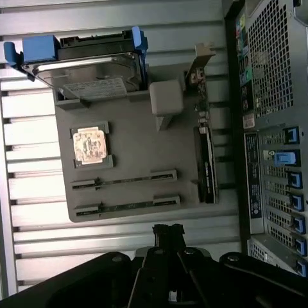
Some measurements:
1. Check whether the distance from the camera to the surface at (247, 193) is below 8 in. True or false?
false
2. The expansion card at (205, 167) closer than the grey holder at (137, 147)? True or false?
true
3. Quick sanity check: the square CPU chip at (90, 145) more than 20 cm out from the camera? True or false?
true
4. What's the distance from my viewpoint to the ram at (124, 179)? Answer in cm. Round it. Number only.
36
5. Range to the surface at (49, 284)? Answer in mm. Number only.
81
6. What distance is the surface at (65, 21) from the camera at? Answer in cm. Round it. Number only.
37
